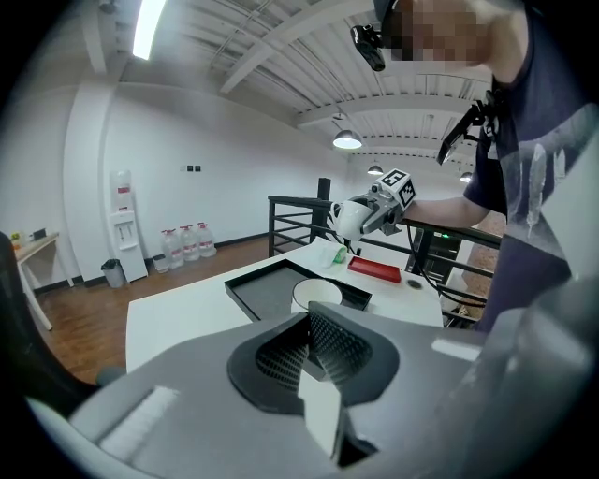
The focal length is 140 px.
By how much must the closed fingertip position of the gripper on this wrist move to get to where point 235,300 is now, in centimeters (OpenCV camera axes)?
(-17.1, 10.0, 19.0)

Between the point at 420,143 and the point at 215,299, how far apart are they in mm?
4788

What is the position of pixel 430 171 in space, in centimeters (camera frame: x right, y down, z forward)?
(420.1, -217.1, 354.4)

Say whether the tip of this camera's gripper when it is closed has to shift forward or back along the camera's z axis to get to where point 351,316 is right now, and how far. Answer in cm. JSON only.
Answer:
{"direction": "back", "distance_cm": 3.6}

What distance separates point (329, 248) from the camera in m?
0.571

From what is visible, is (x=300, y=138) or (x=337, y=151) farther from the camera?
(x=337, y=151)

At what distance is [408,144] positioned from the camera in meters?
2.864

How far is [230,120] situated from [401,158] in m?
5.224

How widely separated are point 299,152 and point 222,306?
3671mm

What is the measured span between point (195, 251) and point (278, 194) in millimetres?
2041

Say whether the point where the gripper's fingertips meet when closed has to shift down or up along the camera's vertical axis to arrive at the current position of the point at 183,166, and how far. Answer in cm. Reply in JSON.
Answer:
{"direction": "up", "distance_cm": 110.4}

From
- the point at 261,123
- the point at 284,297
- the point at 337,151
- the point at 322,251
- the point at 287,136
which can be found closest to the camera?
the point at 284,297

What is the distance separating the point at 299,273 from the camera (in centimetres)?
45.5

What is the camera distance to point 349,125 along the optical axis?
3.008 m

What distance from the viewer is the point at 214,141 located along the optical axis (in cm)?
183.9

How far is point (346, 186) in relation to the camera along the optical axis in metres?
5.383

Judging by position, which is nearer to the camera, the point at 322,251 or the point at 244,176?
the point at 322,251

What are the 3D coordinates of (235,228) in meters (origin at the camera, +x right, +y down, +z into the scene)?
(-1.326, -0.150, 2.570)

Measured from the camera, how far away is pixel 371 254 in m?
4.104

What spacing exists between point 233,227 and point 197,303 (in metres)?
2.534

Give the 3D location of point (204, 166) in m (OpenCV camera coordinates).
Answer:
(-1.596, -1.132, 1.855)

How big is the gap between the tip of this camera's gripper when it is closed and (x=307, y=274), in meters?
0.333

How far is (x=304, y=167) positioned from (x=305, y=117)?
1227mm

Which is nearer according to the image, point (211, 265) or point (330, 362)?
point (330, 362)

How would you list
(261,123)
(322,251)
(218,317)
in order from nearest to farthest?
(218,317), (322,251), (261,123)

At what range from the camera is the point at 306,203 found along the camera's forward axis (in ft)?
4.006

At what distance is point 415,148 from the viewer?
2.793 metres
